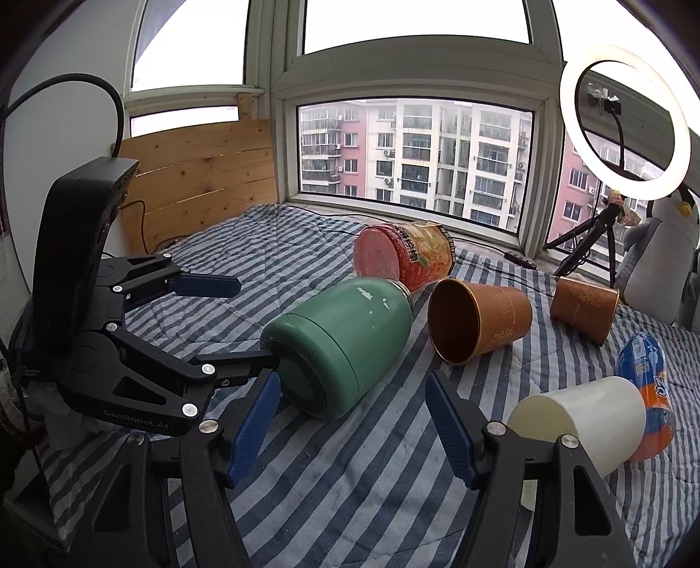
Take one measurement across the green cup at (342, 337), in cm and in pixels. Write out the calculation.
Actual span ≈ 6.9 cm
Edge pixels: (317, 294), (371, 386)
Apparent span = √((371 − 317)² + (386 − 294)²) = 107 px
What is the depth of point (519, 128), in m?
0.388
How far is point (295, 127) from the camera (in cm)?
66.3
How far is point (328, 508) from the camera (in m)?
0.121
